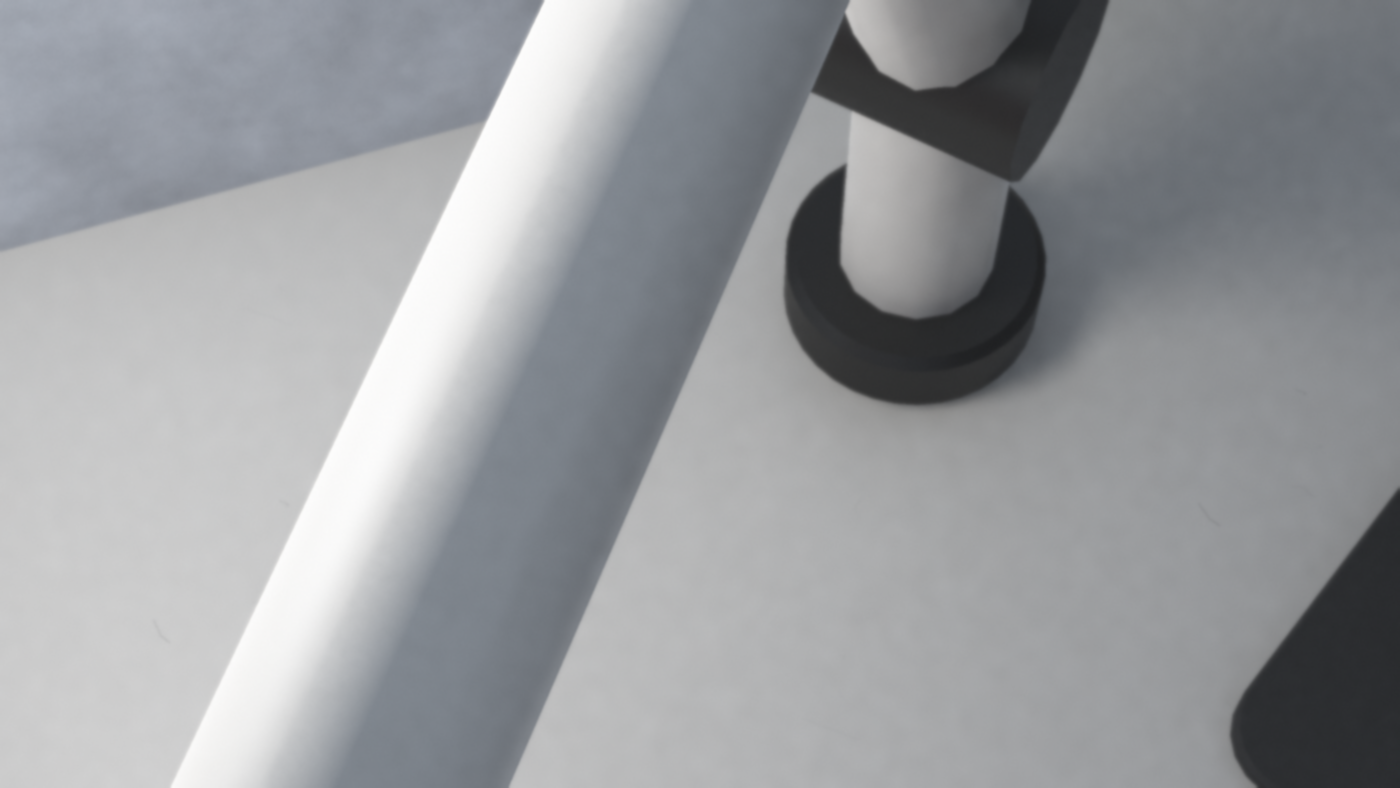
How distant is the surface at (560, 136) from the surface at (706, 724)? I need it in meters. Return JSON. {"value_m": 0.426}
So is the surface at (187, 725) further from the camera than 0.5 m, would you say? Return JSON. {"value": true}
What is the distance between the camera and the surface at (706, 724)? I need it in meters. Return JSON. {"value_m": 0.844}
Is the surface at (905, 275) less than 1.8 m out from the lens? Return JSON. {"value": true}
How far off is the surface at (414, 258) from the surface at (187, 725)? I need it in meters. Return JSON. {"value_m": 0.209}
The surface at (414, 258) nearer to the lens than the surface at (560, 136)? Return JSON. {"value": false}
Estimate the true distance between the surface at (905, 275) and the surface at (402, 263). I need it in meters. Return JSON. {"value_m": 0.210}
